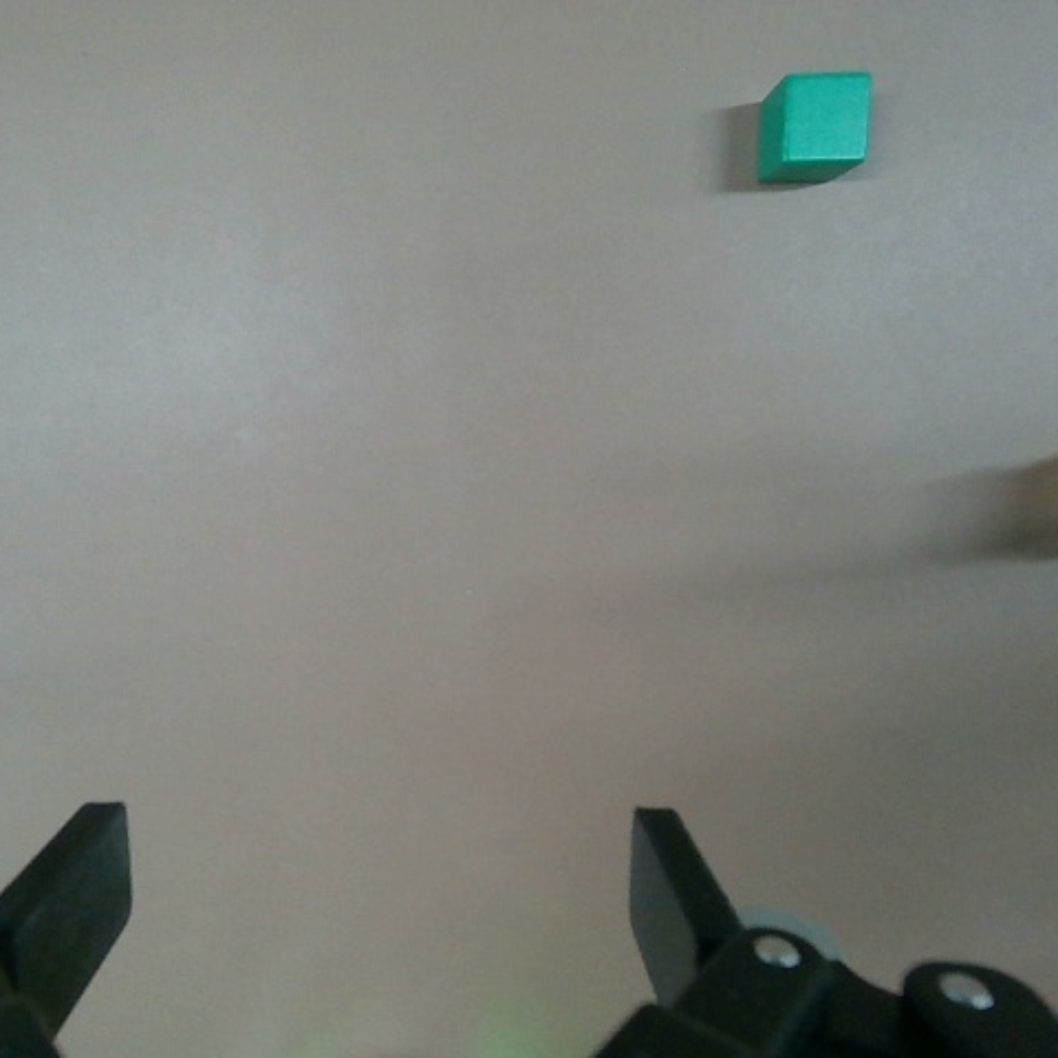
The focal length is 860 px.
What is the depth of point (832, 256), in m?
0.553
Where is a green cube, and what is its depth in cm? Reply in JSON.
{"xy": [816, 111], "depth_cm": 49.6}
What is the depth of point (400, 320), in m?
0.577
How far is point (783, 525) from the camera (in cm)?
58.3
